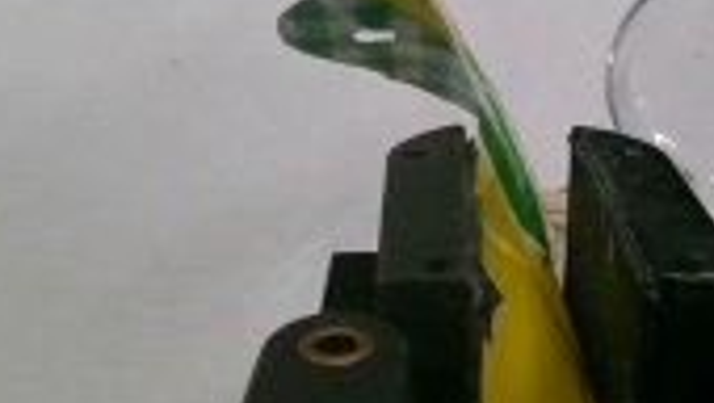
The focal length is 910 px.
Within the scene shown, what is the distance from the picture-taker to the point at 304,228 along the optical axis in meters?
0.31

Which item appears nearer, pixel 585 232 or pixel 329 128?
pixel 585 232

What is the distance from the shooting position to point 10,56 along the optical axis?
304 mm

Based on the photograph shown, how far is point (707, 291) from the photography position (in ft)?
0.25

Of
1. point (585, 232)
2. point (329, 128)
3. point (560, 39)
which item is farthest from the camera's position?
point (560, 39)

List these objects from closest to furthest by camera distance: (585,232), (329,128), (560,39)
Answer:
(585,232) < (329,128) < (560,39)

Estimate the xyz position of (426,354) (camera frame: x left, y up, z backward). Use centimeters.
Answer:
(-0.6, -1.3, -8.0)

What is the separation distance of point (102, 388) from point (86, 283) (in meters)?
0.03

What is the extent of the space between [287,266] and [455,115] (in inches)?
3.68

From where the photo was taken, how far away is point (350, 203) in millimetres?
322

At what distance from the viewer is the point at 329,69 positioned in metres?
0.34

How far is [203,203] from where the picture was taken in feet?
1.00

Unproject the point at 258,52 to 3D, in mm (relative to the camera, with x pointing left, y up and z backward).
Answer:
(35, 54, -334)

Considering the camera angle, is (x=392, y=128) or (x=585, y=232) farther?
(x=392, y=128)

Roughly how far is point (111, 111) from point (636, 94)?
173mm

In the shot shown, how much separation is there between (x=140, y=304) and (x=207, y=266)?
0.02m

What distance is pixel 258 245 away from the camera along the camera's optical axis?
0.31m

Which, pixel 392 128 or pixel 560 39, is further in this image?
pixel 560 39

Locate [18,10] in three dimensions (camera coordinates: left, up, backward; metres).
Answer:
(0.112, 0.064, -0.311)

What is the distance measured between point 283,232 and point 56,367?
0.08 m

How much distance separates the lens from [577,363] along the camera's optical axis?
98mm

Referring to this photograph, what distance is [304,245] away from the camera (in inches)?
12.23

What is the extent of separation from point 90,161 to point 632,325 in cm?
24.6
